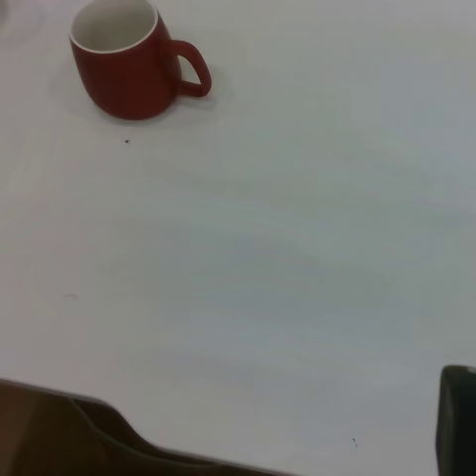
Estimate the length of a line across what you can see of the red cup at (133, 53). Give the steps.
Physical span ≈ 9.1 cm
Edges: (80, 76), (172, 38)
Span in pixels = √((172 - 80)² + (76 - 38)²) = 100 px
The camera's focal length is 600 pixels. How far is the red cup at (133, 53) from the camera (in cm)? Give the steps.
Depth = focal length · physical span / span in pixels = 600 · 9.1 / 100 = 54.6 cm
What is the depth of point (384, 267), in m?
0.512
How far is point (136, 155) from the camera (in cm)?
57.7
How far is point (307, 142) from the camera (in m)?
0.579
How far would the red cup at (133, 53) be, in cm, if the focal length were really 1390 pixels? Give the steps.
Depth = focal length · physical span / span in pixels = 1390 · 9.1 / 100 = 126.5 cm
